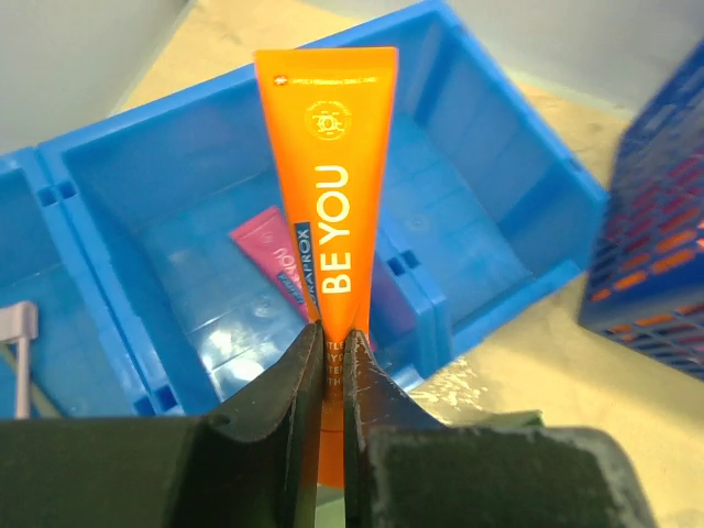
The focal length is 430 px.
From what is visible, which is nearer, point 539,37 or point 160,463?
point 160,463

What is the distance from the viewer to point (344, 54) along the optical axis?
141 millimetres

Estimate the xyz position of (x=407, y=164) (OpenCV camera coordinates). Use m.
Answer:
(0.046, -0.098, 0.408)

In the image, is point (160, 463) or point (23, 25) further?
point (23, 25)

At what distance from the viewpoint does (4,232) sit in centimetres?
27.5

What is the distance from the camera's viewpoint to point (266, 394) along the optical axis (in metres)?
0.087

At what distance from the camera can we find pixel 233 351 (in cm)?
32.9

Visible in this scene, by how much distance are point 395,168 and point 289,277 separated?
0.498 ft

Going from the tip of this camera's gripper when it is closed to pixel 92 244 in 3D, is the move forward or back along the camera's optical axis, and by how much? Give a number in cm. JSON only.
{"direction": "forward", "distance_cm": 8.8}

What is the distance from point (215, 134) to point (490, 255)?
250 mm

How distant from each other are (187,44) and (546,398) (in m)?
0.485

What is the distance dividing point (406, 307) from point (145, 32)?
15.95 inches

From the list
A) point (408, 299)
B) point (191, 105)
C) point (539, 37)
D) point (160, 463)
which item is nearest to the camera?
point (160, 463)

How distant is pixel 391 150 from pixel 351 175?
0.289 meters

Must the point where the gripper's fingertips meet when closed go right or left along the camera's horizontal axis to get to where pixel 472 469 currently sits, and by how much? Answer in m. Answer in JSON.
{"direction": "right", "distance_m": 0.016}

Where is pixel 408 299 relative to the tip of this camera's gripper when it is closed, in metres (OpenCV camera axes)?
(0.037, -0.006, 0.098)

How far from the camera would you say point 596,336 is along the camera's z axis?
373mm

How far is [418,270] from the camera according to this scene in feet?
0.831

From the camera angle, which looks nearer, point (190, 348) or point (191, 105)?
point (191, 105)

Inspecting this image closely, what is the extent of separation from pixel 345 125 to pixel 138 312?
16.5cm

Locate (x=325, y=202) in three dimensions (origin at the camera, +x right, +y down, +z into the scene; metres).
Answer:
(-0.011, -0.021, 0.137)

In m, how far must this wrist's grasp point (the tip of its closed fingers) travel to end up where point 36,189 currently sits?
0.210

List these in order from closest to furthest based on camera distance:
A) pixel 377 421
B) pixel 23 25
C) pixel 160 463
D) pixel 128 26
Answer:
pixel 160 463 → pixel 377 421 → pixel 23 25 → pixel 128 26

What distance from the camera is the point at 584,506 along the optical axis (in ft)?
0.097

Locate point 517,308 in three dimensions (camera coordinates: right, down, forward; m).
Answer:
(0.117, 0.030, 0.315)

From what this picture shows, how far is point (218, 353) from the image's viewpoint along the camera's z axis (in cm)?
32.7

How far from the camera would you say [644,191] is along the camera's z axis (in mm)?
342
